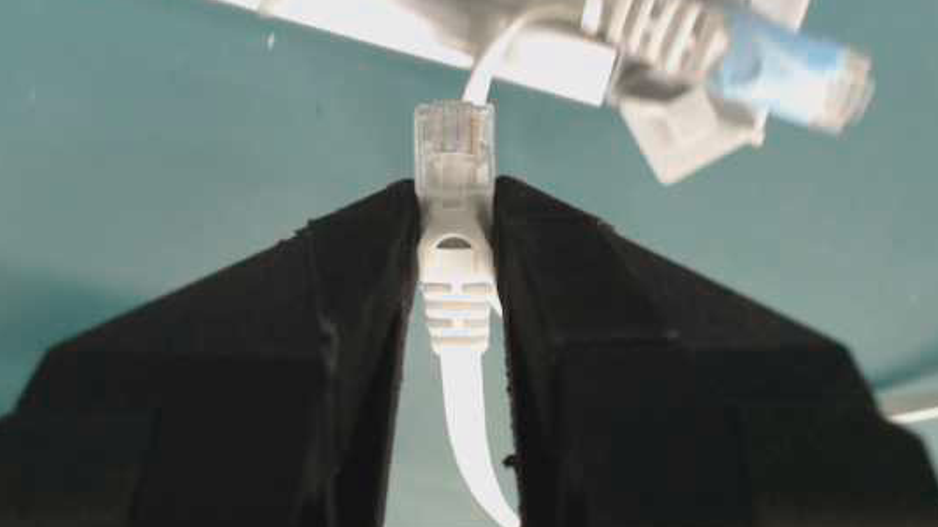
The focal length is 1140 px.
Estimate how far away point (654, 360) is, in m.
0.085
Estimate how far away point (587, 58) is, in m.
0.199
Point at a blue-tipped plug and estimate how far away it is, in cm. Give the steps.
Pixel: (786, 69)
Opposite edges: (725, 48), (865, 107)
Size in pixels = sqrt((865 - 725)^2 + (107 - 48)^2) = 152 px
Actual size ≈ 2.3 cm
Distance = focal length * actual size / size in pixels = 1140 * 2.3 / 152 = 17.2 cm
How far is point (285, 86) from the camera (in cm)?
23.6
